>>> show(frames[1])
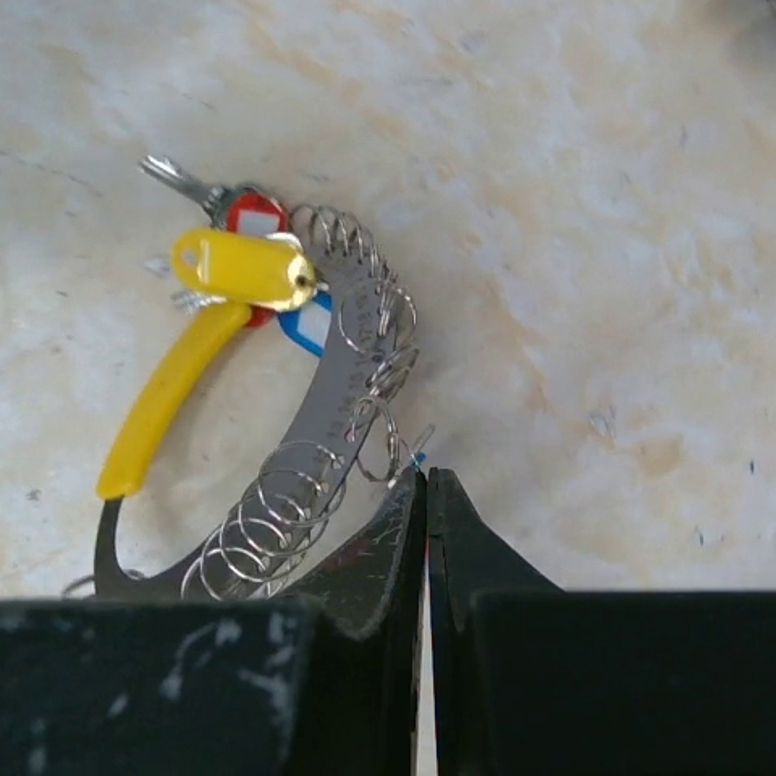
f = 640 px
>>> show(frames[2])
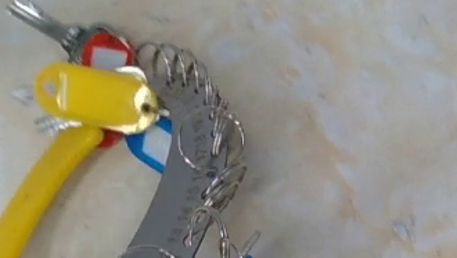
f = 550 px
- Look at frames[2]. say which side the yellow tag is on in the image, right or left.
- left
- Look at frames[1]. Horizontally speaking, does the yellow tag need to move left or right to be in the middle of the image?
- right
